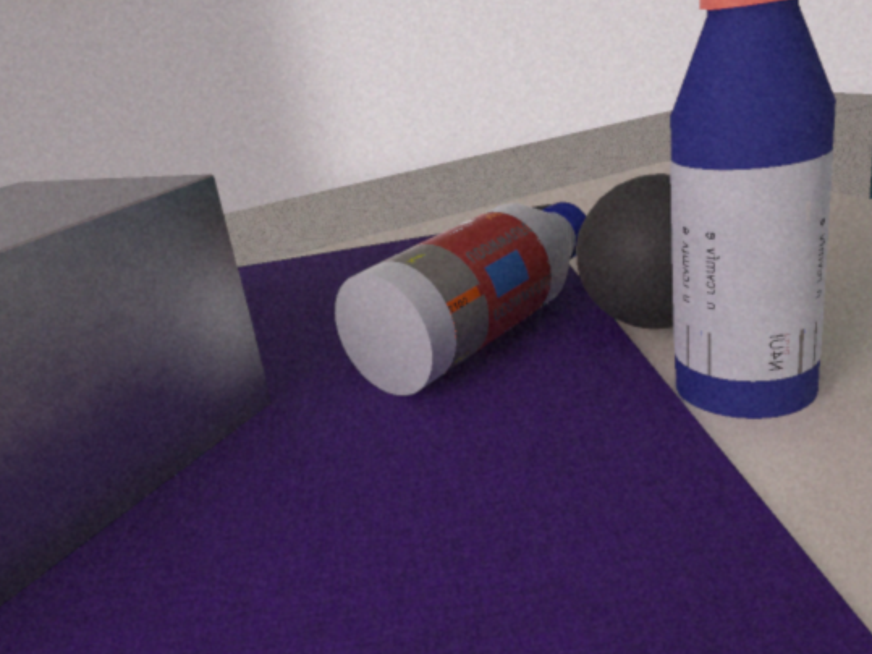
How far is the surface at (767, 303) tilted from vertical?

0°

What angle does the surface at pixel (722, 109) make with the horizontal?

69°

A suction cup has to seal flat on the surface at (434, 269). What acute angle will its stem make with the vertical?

32°

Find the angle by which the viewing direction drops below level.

23°

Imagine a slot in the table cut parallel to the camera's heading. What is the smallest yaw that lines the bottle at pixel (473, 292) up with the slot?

43°

